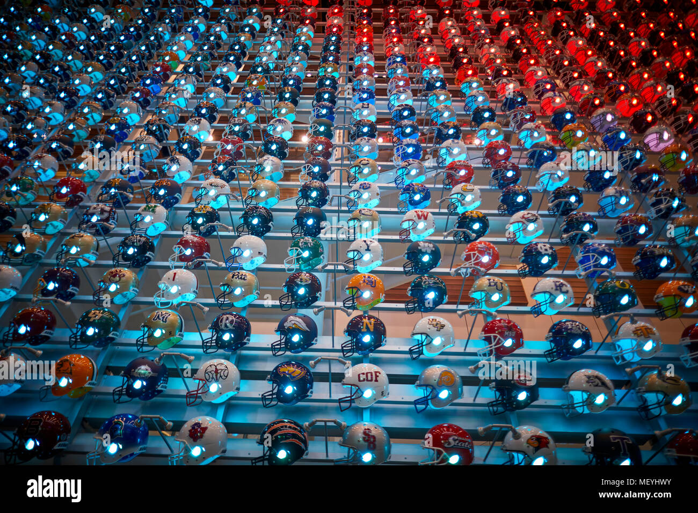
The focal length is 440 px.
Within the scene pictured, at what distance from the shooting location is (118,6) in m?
8.64

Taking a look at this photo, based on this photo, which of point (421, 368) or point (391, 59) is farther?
point (391, 59)

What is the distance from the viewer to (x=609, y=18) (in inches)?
316

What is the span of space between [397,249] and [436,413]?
15.6ft

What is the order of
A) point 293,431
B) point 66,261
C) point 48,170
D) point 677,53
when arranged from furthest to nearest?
point 677,53 → point 48,170 → point 66,261 → point 293,431

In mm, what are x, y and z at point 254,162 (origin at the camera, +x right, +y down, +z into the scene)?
(-1340, -1333, 6238)

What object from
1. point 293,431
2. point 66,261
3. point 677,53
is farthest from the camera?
point 677,53

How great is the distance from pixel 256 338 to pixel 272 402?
702 mm

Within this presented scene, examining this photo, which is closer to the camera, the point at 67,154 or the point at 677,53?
the point at 67,154

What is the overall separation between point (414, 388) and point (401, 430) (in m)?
0.41

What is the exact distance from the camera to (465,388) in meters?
4.20

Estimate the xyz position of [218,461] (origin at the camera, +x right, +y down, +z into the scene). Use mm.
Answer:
(-1131, 1776, 3814)

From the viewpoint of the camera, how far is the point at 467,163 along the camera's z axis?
5.56 m

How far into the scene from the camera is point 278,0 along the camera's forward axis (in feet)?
29.0

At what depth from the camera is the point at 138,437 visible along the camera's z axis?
3443 mm

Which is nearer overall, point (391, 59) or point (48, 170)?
point (48, 170)

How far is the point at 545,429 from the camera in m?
3.85

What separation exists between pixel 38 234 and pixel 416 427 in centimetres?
464

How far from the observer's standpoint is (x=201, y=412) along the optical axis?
3.97 metres

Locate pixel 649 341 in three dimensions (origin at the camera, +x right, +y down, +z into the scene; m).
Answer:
(2.70, 0.76, 3.96)

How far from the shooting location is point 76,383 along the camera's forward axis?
380cm

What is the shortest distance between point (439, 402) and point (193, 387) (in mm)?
2301

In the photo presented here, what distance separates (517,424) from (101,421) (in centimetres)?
372
